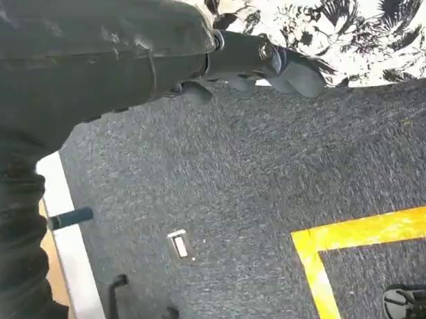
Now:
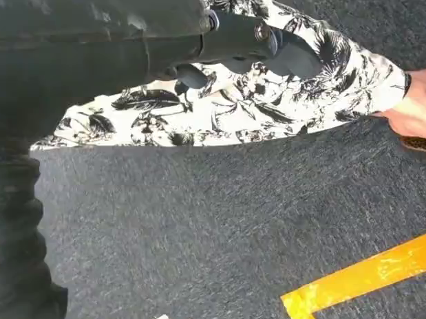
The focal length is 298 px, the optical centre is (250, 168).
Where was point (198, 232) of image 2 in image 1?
[220, 163]
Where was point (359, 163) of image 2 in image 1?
[395, 121]
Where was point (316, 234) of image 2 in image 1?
[336, 184]
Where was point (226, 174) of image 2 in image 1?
[254, 110]
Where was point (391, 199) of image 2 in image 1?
[420, 162]
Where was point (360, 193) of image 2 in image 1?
[389, 152]
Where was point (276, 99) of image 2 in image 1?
[322, 51]
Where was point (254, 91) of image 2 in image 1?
[299, 39]
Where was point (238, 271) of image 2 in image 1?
[254, 204]
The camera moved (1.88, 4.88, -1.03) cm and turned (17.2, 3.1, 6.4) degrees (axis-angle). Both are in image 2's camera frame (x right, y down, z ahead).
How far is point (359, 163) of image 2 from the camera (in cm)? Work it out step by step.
Match in image 1: (395, 121)
Lens distortion: small
Without the rotation = (395, 121) rotated by (-17.2, -3.1, -6.4) degrees = (373, 196)
Shift in y = 196 - 163 = 33 px
Pixels from centre = 196 - 168 = 28 px
Depth = (focal length × move down - pixels from centre × move ahead) / shift = (298 × 4.88 - 28 × (-1.03)) / 33 = (1454.24 - (-28.84)) / 33 = 1483.08 / 33 = 44.9 cm
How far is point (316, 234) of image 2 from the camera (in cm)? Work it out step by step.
Match in image 1: (336, 184)
Lens distortion: small
Without the rotation = (336, 184) rotated by (-17.2, -3.1, -6.4) degrees = (330, 267)
Shift in y = 267 - 234 = 33 px
Pixels from centre = 267 - 168 = 99 px
Depth = (focal length × move down - pixels from centre × move ahead) / shift = (298 × 4.88 - 99 × (-1.03)) / 33 = (1454.24 - (-101.97)) / 33 = 1556.21 / 33 = 47.2 cm
